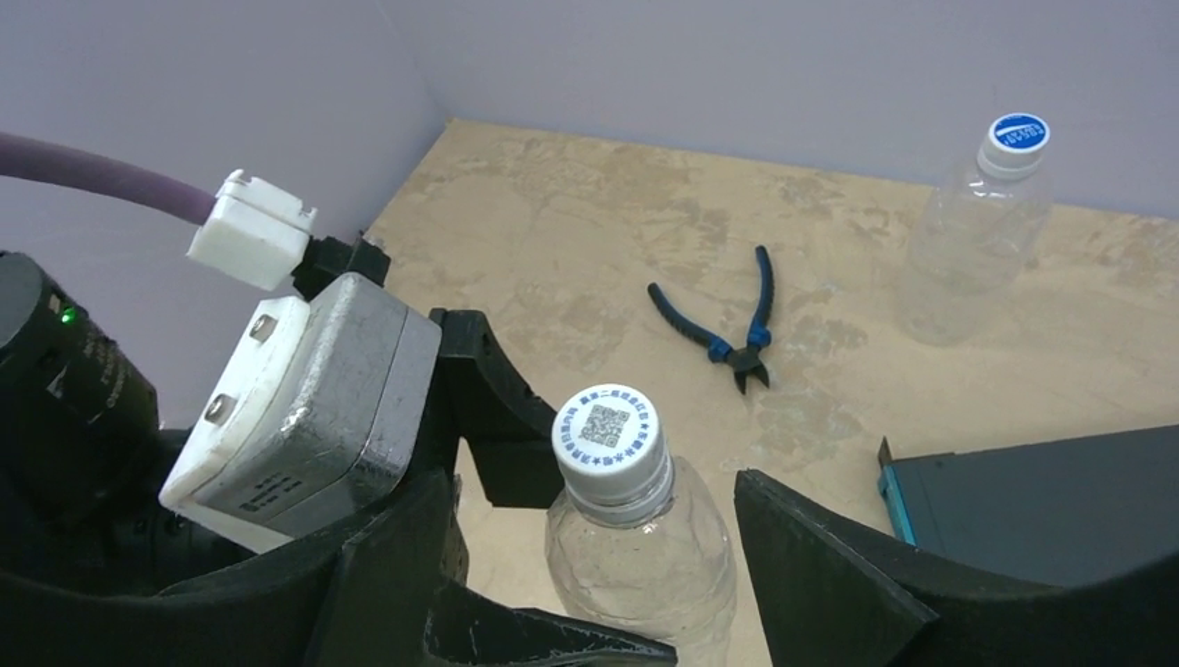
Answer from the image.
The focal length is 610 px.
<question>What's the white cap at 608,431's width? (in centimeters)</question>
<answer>2.8cm.</answer>
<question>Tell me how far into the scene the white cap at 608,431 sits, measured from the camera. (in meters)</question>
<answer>0.158m.</answer>
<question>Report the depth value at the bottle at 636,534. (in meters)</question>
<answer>0.175m.</answer>
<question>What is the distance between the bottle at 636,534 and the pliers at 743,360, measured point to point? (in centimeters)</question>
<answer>36.0cm.</answer>
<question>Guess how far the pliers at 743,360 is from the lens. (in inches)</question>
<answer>20.3in.</answer>
